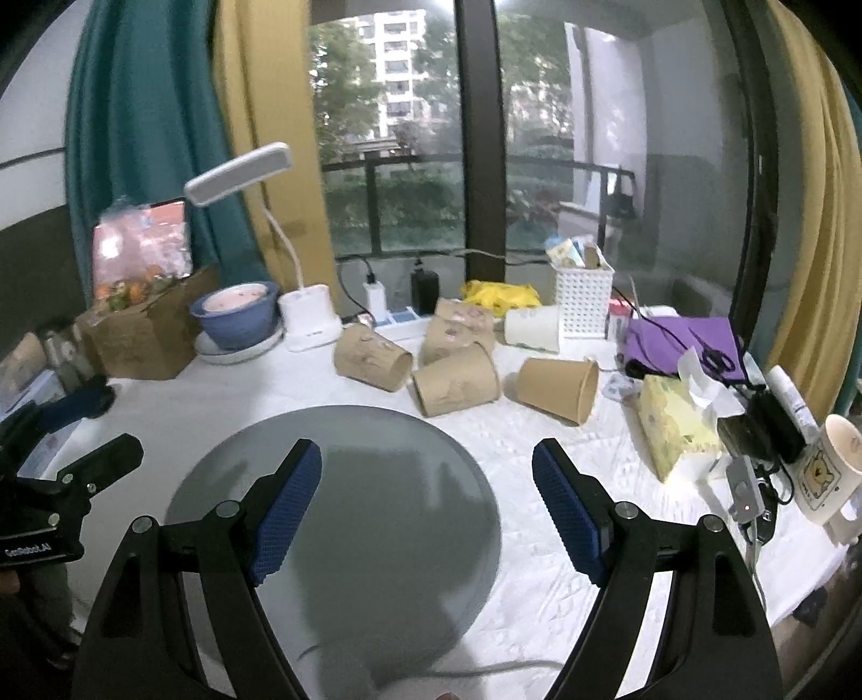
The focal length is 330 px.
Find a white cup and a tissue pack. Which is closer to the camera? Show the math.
White cup: at (528, 327), depth ≈ 45.1 cm
Tissue pack: at (683, 446), depth ≈ 21.8 cm
Comparison: 21.8 < 45.1
Closer to the camera: tissue pack
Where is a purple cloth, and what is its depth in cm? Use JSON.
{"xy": [653, 351], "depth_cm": 39.2}
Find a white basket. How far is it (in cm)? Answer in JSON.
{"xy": [582, 290], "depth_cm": 45.8}
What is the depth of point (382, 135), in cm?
53.6
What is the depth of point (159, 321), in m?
0.40
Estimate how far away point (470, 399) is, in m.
0.35
